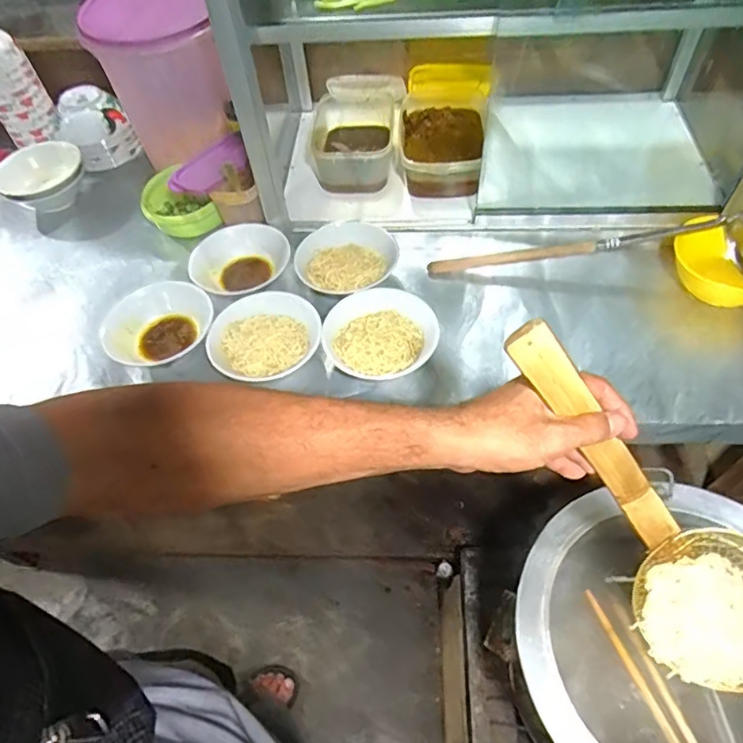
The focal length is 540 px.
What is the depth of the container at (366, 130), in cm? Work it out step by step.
Opposite edges: (357, 74), (357, 193)
True size: about 21.2 cm
Size in pixels = 193 - 74 = 119 px
Depth = focal length * true size / size in pixels = 540 * 21.2 / 119 = 96.2 cm
